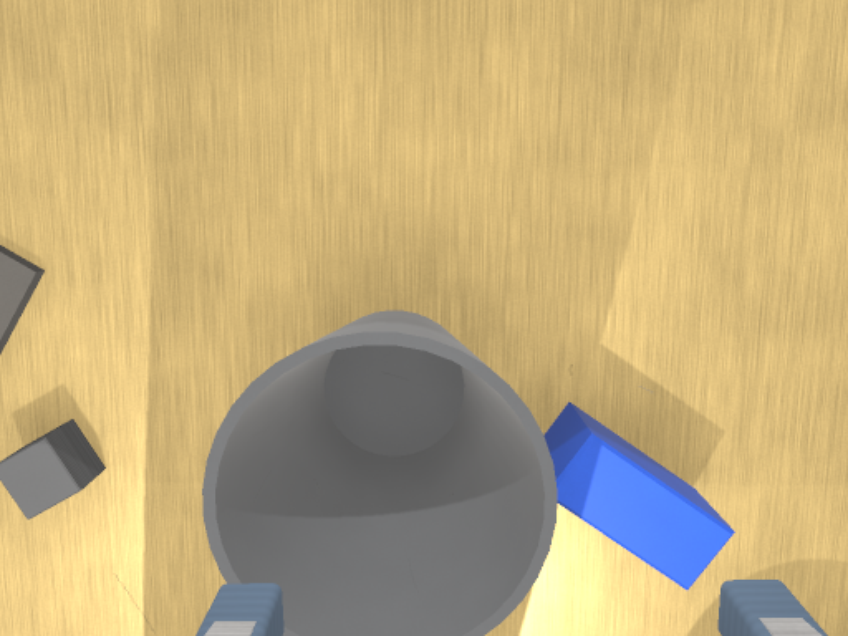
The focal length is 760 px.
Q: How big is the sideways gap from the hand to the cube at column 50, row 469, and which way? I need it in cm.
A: Something like 14.5 cm left.
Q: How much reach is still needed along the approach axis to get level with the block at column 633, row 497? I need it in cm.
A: Estimated 12.2 cm.
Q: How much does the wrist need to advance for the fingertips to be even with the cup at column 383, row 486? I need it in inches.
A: About 5.3 in.
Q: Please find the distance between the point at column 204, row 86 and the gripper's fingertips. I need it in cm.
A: Around 21.1 cm, I'd say.
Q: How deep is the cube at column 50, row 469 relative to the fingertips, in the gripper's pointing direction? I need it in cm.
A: Approximately 13.6 cm.
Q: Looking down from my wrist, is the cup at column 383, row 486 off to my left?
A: Yes.
